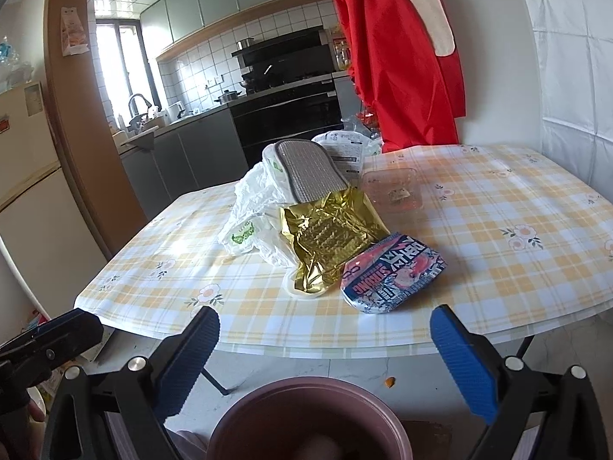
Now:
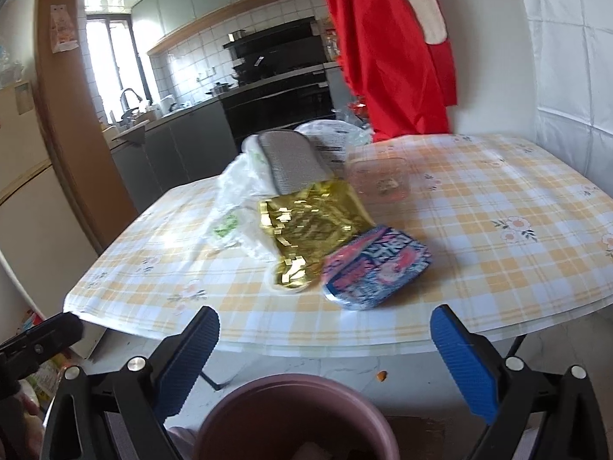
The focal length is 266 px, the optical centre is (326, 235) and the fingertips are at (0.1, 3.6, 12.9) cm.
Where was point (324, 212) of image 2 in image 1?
[342, 220]
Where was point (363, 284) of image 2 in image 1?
[380, 289]
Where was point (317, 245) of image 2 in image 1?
[335, 251]
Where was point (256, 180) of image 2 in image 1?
[275, 188]
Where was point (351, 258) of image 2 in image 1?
[368, 265]
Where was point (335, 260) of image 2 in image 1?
[353, 267]
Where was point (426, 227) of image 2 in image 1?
[437, 235]
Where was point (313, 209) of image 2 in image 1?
[331, 217]
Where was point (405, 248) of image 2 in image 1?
[420, 255]
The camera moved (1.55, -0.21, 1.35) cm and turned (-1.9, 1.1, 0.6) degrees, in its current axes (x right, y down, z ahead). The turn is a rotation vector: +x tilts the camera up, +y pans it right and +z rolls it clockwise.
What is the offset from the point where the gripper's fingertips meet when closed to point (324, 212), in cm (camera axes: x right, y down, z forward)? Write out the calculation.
Same point in image 1: (342, 220)
Lens distortion: small
Corrected for the turn = (342, 220) rotated by (1.9, -1.1, -0.6) degrees = (337, 211)
Shift in x = 337 - 324 = 13 px
Pixels from centre = 337 - 326 = 11 px
Depth = (focal length · move right - pixels from centre · move ahead) / shift = (266 · 1.55 - 11 · 1.35) / 13 = (412.3 - 14.85) / 13 = 397.45 / 13 = 30.6 cm
Right of the camera = (x - centre x) · depth / focal length = (324 - 326) · 30.6 / 266 = -0.2 cm
Down from the camera = (y - centre y) · depth / focal length = (212 - 235) · 30.6 / 266 = -2.6 cm
Offset = (right, down, depth) - fingertips = (-0.2, -2.6, 30.6) - (0.1, 3.6, 12.9) = (-0.3, -6.2, 17.7) cm
Between the fingers? no
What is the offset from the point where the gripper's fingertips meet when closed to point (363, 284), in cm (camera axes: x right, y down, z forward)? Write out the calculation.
Same point in image 1: (380, 289)
Lens distortion: too large to triangulate
Depth by eye ≈ 26.7 cm
Right of the camera = (x - centre x) · depth / focal length = (363 - 326) · 26.7 / 266 = 3.7 cm
Down from the camera = (y - centre y) · depth / focal length = (284 - 235) · 26.7 / 266 = 4.9 cm
Offset = (right, down, depth) - fingertips = (3.7, 4.9, 26.7) - (0.1, 3.6, 12.9) = (3.6, 1.3, 13.8) cm
Between the fingers? no
